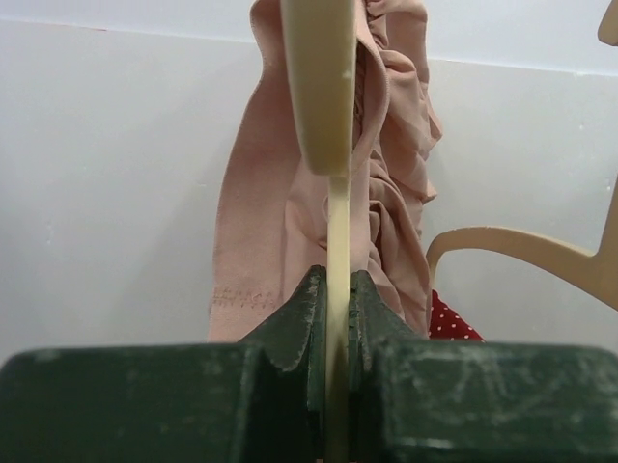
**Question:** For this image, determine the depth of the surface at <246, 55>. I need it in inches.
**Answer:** 16.1 in or so.

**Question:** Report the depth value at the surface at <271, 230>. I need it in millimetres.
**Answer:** It's 189 mm away.

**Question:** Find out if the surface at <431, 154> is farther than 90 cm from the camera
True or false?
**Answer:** false

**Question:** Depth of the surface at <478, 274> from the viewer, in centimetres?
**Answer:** Looks like 46.4 cm.

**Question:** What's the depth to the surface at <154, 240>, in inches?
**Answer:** 17.4 in.

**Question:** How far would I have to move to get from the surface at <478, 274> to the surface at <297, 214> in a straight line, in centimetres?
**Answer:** About 35.7 cm apart.

